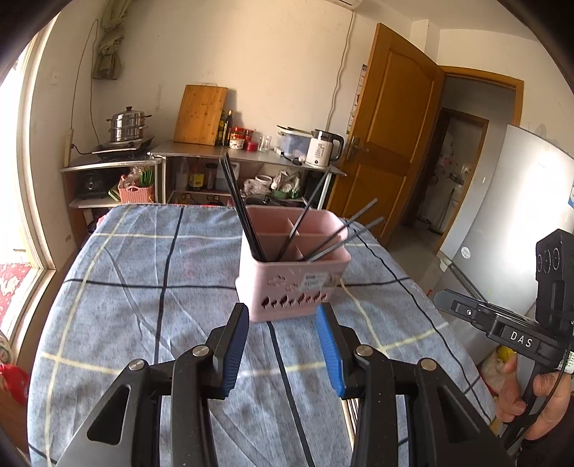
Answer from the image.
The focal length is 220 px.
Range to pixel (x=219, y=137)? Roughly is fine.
About 136 centimetres
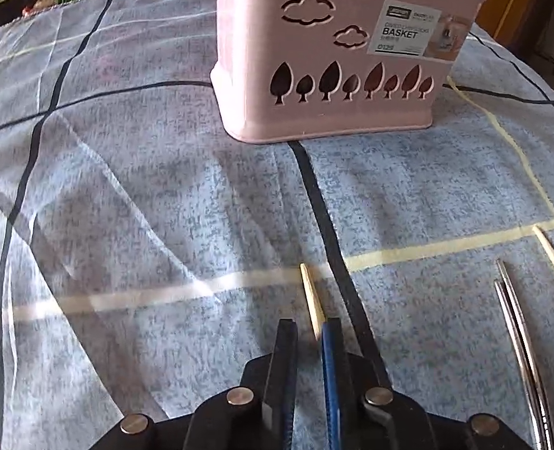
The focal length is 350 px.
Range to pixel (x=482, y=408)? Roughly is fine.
About 11 centimetres
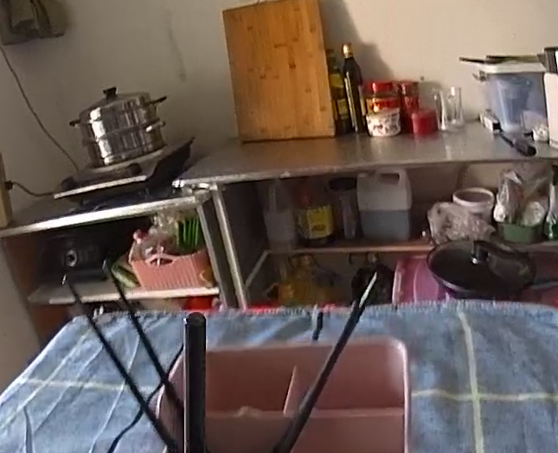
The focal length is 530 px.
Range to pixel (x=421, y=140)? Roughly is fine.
About 140 centimetres
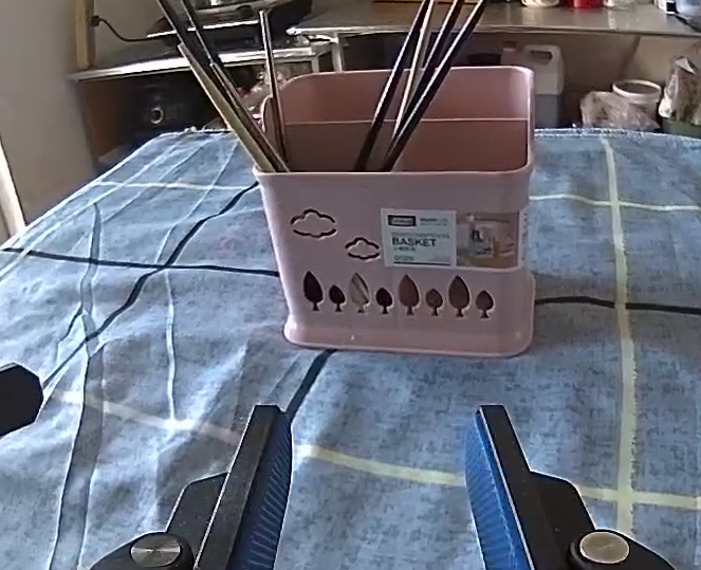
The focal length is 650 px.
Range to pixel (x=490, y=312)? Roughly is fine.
About 35 centimetres
